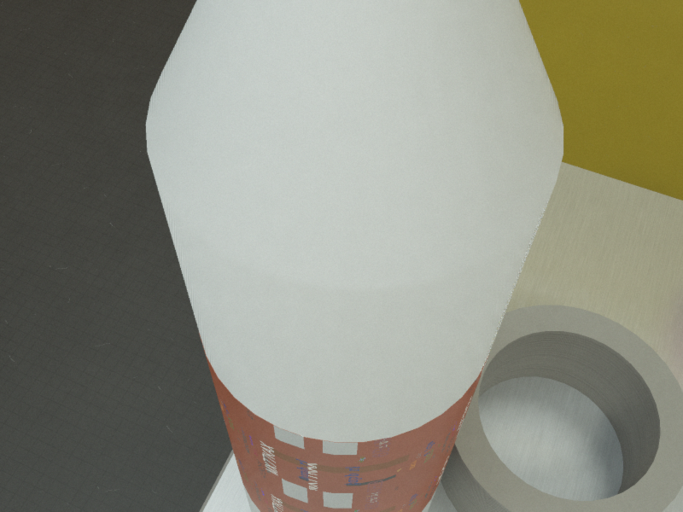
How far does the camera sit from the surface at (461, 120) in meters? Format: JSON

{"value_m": 0.128}

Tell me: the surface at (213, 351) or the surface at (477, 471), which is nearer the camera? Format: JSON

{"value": "surface at (213, 351)"}

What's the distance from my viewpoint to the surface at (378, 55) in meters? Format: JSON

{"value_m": 0.118}

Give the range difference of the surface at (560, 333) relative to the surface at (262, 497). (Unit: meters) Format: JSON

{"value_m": 0.066}

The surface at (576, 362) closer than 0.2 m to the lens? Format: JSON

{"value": false}

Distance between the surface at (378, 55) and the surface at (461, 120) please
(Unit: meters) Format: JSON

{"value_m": 0.019}

